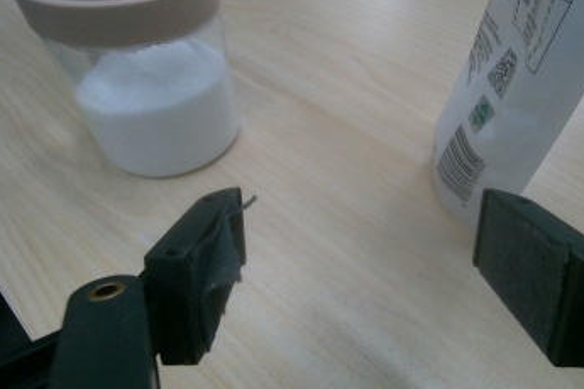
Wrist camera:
<question>What is the distance between the camera and the barcode located at x=462, y=164? Round it.</question>
<answer>About 0.17 m.</answer>
<question>With the gripper opened to 0.1 m, will the white granular powder fit between the fingers?</question>
<answer>Yes.</answer>
<question>Now find how far the barcode located at x=462, y=164 is from the white pouch located at x=552, y=22. Round it.</question>
<answer>About 0.07 m.</answer>
